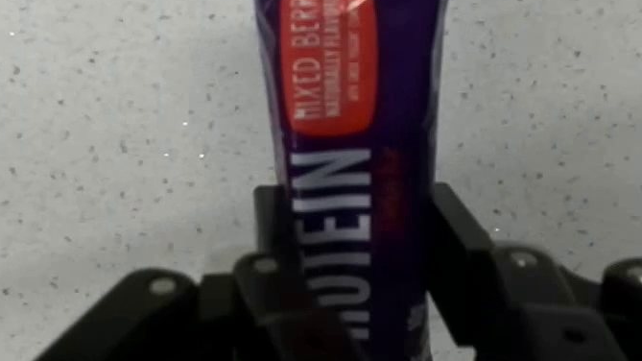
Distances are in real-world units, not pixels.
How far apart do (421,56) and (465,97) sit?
15.4cm

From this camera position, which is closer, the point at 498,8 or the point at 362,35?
the point at 362,35

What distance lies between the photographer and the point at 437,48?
0.141 metres

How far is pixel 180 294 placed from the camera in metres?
0.118

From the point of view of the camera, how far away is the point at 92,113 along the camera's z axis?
0.900ft

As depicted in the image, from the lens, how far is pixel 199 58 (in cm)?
27.3

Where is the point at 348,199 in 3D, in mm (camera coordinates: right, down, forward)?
(5, 4, 148)

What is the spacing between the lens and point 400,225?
15.3 cm

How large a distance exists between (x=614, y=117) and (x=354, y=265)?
0.182 metres

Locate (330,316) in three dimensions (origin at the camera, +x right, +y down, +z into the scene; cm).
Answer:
(0.1, 2.0, 10.5)

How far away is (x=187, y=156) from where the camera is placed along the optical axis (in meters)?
0.282

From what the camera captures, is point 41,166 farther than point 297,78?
Yes

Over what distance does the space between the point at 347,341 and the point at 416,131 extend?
0.059 m

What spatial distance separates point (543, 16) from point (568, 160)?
5.9 centimetres

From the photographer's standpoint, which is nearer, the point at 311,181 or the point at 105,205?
the point at 311,181

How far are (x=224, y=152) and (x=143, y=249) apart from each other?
54mm

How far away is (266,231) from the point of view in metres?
0.144

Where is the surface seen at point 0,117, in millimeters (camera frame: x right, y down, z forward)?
(-131, -25, 271)

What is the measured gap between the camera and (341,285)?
157 millimetres

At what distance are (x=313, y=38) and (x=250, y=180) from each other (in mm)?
159

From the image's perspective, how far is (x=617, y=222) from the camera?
30.6cm
